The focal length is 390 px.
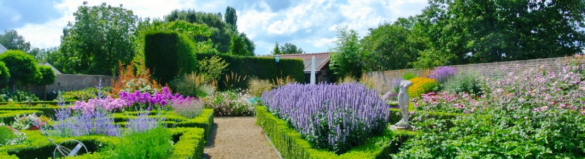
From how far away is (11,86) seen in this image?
13.7m

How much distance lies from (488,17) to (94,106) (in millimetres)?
13907

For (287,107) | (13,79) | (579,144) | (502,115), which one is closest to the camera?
(579,144)

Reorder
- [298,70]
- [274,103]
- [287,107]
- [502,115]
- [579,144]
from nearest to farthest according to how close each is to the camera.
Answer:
[579,144], [502,115], [287,107], [274,103], [298,70]

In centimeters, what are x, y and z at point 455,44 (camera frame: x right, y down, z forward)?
(671, -143, 1611)

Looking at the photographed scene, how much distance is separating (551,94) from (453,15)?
1235 cm

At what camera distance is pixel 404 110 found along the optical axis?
17.4 ft

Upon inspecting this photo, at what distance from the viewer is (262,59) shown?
18.2m

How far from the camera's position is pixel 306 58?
27.1m

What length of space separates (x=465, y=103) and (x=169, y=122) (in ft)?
14.9

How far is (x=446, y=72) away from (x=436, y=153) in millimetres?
9925

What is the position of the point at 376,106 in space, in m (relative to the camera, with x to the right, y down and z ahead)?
(0.98, 0.31, 4.56)

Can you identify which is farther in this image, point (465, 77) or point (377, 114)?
point (465, 77)

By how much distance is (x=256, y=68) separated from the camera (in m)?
18.0

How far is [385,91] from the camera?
56.1 feet

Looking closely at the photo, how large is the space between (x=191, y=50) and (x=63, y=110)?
9.12 meters

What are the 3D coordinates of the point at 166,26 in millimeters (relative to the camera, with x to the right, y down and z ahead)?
(-7867, -3296, 24375)

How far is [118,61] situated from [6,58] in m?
9.59

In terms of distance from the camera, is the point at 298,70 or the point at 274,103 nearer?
the point at 274,103

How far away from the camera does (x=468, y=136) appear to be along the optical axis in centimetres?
371

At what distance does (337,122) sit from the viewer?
13.2 ft

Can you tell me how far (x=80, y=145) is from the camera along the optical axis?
3.46 m

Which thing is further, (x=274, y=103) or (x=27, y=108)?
(x=27, y=108)
